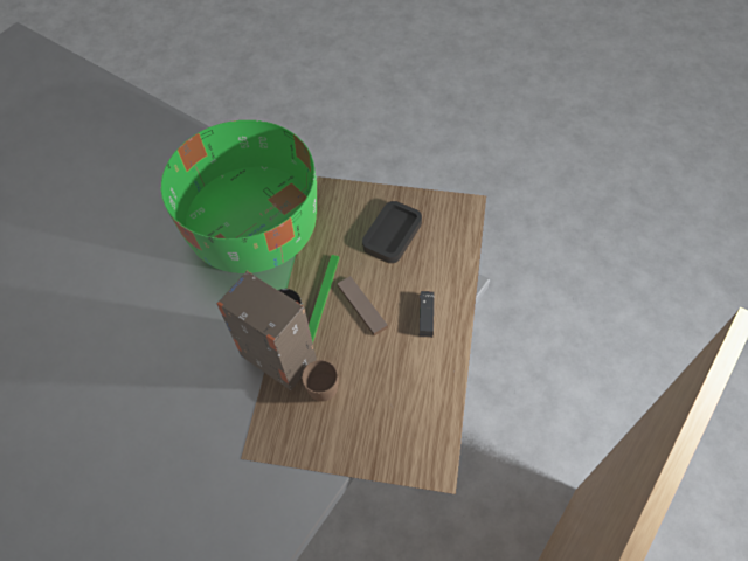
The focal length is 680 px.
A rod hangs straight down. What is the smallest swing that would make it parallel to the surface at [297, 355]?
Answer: 0°
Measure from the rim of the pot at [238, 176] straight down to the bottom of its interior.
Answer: 11 centimetres
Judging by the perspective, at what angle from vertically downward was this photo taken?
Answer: 31°
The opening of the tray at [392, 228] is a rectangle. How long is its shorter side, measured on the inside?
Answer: 5 centimetres
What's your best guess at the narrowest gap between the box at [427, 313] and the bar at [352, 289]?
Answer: 5 centimetres
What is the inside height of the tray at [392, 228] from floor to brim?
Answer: 1 centimetre
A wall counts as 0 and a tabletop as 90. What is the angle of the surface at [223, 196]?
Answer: 90°
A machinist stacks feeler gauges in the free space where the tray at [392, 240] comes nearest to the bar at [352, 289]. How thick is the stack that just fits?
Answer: 5 centimetres
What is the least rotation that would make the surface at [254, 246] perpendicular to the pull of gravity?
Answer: 87°
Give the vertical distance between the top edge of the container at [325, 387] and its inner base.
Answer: 4 centimetres
